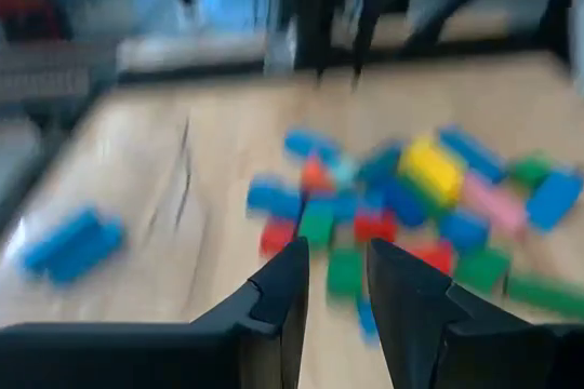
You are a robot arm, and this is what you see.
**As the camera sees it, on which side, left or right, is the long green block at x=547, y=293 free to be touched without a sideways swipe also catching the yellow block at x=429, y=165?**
right

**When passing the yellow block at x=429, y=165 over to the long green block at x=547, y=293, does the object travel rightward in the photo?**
yes

